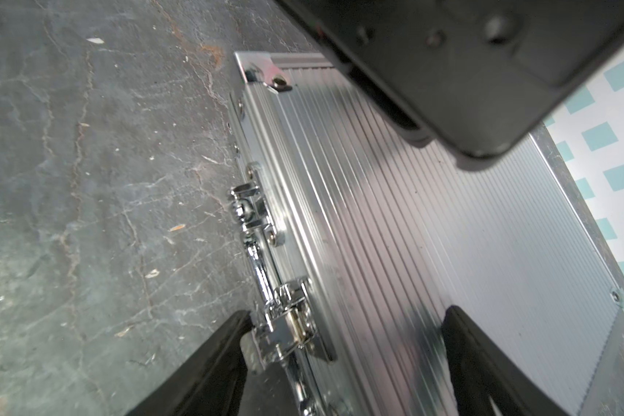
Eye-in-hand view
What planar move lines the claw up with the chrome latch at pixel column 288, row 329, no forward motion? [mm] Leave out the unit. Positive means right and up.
(-21, 6)
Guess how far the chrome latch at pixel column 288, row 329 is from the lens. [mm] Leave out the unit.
89
